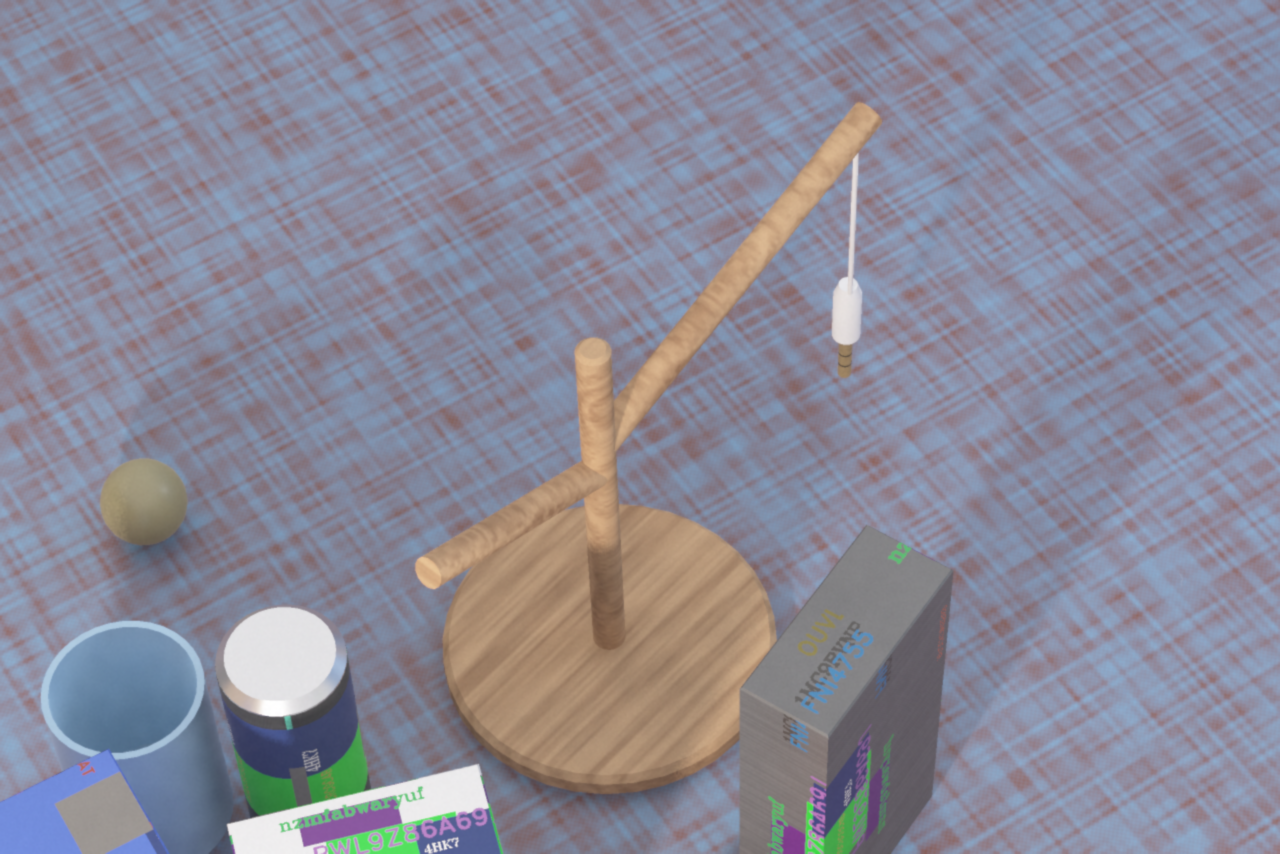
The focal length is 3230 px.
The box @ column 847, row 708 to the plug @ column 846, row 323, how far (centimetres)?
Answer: 28
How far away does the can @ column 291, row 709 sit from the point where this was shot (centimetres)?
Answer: 128
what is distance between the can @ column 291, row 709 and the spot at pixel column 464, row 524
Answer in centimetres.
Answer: 23
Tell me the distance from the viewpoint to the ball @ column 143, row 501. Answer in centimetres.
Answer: 146
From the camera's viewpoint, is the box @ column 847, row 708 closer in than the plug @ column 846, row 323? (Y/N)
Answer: Y
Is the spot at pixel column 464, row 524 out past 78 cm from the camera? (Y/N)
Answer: Y
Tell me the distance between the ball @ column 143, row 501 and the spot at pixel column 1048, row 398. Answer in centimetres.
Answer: 43
